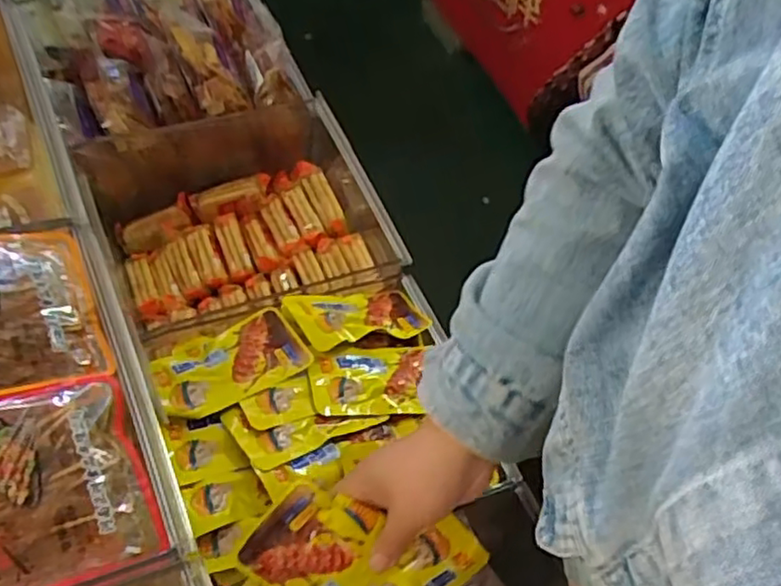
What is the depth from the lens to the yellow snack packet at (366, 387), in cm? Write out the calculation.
Edge pixels: (306, 374), (421, 371)
Physical size parallel to the image plane ≈ 10.7 cm
Apparent size = sqrt((421 - 306)^2 + (374 - 371)^2) = 115 px
Focal length ≈ 670 px
Depth = focal length * physical size / apparent size = 670 * 10.7 / 115 = 62.3 cm
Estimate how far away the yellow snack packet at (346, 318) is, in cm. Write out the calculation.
Edge pixels: (295, 325), (426, 317)
Physical size parallel to the image plane ≈ 12.8 cm
Apparent size = sqrt((426 - 295)^2 + (325 - 317)^2) = 131 px
Depth = focal length * physical size / apparent size = 670 * 12.8 / 131 = 65.5 cm
